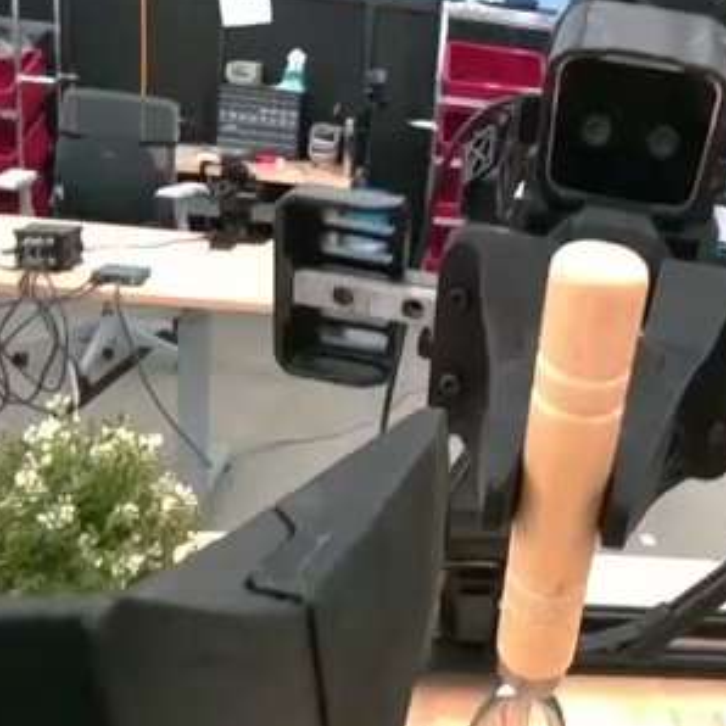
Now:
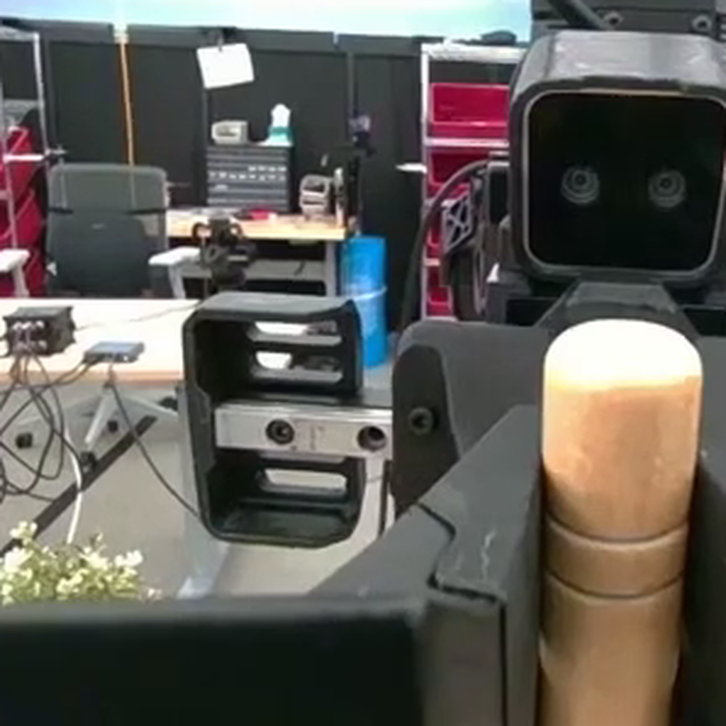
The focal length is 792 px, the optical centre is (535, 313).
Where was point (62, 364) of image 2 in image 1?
[69, 281]
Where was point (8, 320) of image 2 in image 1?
[18, 234]
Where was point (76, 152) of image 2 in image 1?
[89, 79]
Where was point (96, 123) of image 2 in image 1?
[110, 51]
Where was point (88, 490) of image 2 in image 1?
[83, 409]
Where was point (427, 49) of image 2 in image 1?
[448, 7]
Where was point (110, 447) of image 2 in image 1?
[104, 373]
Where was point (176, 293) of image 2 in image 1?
[180, 226]
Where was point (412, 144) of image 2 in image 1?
[425, 101]
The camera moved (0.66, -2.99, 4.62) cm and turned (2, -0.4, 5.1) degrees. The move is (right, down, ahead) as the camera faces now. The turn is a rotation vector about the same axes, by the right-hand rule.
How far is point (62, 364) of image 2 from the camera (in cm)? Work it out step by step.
Same point in image 1: (69, 281)
Lens distortion: small
Without the rotation = (69, 281) rotated by (-2, 0.4, -5.1) degrees = (77, 350)
Parallax in x = 77 - 62 = 15 px
Pixels from centre = 77 - 535 = -458 px
Depth = (focal length × move right - pixels from centre × move ahead) / parallax = (792 × 0.66 - (-458) × 4.62) / 15 = (522.72 - (-2115.96)) / 15 = 2638.68 / 15 = 175.9 cm
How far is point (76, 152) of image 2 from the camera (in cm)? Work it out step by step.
Same point in image 1: (89, 79)
Lens distortion: small
Without the rotation = (89, 79) rotated by (-2, 0.4, -5.1) degrees = (83, 149)
Parallax in x = 83 - 76 = 7 px, too small to triangulate
Depth by eye ≈ 449.1 cm
